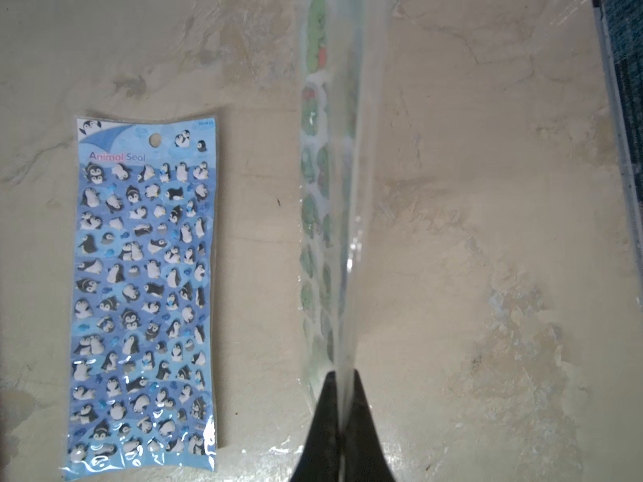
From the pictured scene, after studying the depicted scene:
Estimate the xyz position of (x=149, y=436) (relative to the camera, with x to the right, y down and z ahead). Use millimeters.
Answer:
(-116, 124, 193)

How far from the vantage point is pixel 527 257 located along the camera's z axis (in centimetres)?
20.3

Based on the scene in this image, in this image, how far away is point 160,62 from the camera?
20.9 cm

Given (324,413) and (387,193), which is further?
(387,193)

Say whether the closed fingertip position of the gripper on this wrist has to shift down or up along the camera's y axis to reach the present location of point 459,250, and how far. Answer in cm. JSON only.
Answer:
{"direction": "up", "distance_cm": 4.3}

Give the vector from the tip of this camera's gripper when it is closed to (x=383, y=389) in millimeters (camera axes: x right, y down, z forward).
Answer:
(39, 52, 102)

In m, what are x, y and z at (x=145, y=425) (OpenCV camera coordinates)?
(-0.119, 0.118, 0.194)

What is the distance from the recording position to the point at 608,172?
0.20 meters

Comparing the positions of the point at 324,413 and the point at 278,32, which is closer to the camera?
the point at 324,413

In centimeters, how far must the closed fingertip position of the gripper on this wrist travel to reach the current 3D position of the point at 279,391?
11.8

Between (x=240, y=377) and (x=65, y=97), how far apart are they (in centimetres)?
22.5

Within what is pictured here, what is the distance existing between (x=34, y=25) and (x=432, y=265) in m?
0.34

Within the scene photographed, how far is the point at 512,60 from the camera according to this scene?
8.29 inches

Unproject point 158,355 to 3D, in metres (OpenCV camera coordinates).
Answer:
(-0.112, 0.074, 0.196)

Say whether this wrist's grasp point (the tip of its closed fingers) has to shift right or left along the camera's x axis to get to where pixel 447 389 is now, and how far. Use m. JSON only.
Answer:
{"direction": "right", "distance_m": 0.088}

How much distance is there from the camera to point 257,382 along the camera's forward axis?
0.20m

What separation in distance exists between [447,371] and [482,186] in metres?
0.14

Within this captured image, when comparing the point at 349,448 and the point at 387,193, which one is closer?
the point at 349,448

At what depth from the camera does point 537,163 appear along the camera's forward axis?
8.12 inches

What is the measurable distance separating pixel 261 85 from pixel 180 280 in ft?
0.48

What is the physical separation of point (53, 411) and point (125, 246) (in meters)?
0.11

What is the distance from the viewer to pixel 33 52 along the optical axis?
20.8cm

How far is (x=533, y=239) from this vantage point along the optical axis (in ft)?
0.67

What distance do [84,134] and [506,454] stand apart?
37.7cm

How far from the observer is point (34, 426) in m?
0.20
